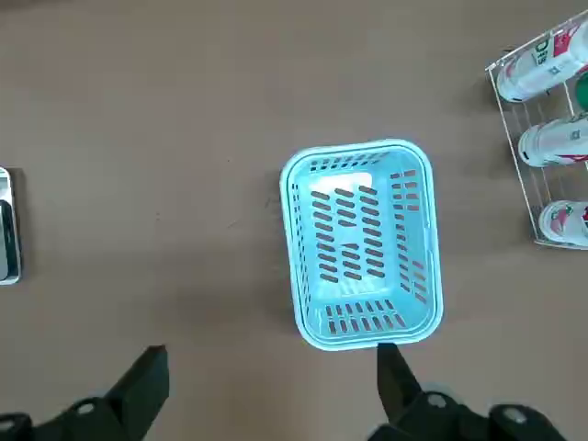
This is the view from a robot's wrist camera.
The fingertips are 18.6 in off the tabletop.
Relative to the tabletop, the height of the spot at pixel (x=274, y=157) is 0.0 in.
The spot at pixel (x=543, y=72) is 6.0 in above the tabletop.
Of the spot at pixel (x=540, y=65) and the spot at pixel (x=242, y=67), the spot at pixel (x=242, y=67) is lower.
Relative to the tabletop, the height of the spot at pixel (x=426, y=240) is 5.7 in.
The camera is 24.5 in above the tabletop.
